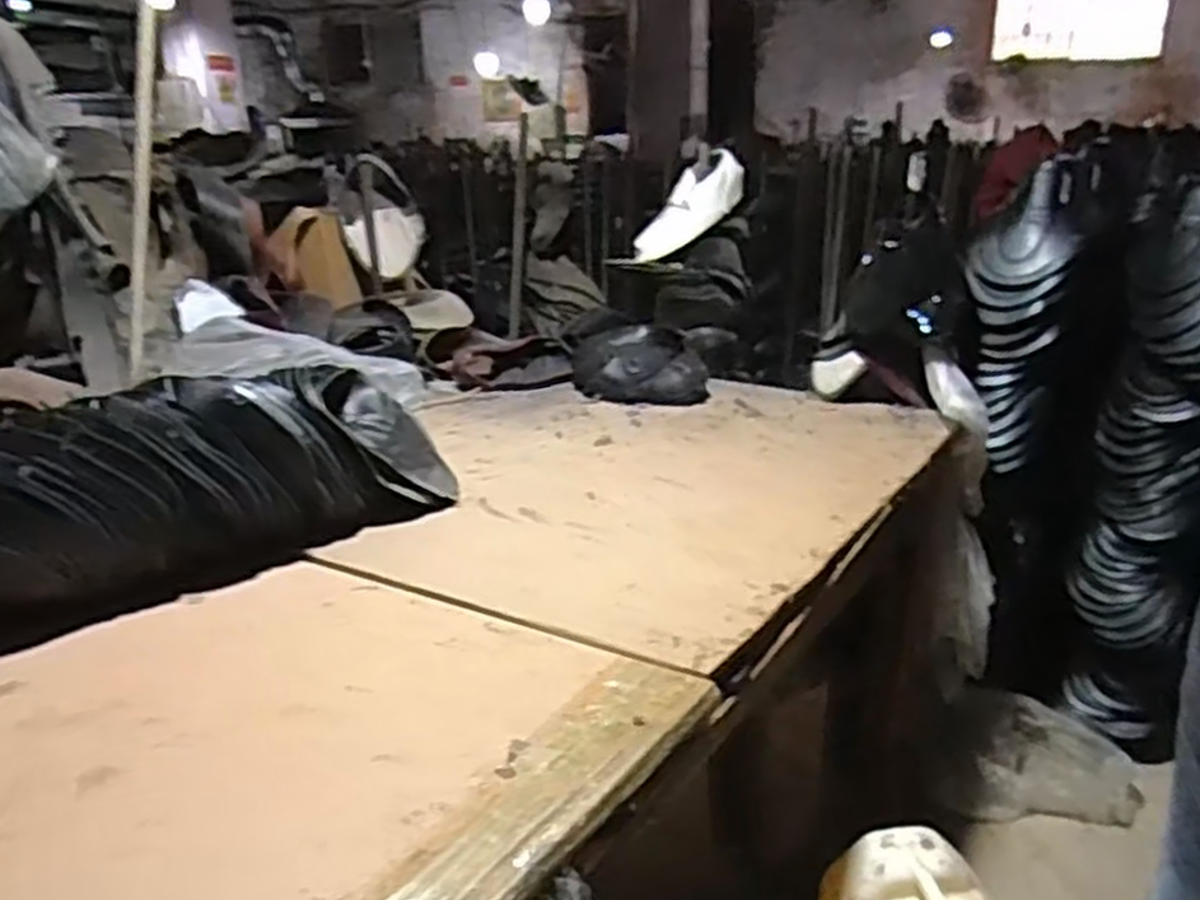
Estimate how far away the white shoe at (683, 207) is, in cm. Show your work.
Edge pixels: (633, 252), (744, 166)
Physical size across the line of sight ≈ 27.2 cm
Size in pixels = √((744 - 633)² + (252 - 166)²) = 140 px
Focal length ≈ 960 px
Distance = focal length × physical size / size in pixels = 960 × 27.2 / 140 = 186.5 cm
